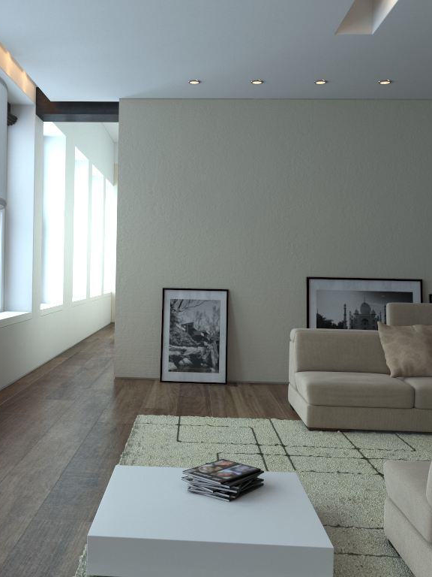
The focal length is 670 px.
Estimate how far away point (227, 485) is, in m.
3.03
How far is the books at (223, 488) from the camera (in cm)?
305.3
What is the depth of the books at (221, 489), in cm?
303.8
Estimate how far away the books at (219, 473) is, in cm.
305.3
